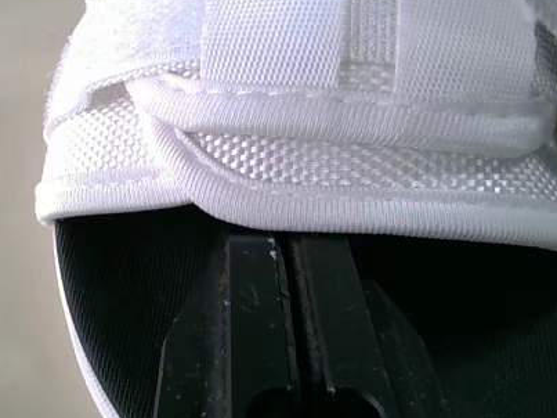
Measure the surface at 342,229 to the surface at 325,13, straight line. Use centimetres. 3.2 cm.
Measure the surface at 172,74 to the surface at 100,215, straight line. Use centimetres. 3.0 cm.
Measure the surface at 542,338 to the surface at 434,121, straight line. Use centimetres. 4.4 cm.
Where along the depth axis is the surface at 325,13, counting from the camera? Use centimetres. 7.9 cm.
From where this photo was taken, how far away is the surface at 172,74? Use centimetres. 8.4 cm.
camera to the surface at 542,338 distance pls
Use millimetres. 99 mm.
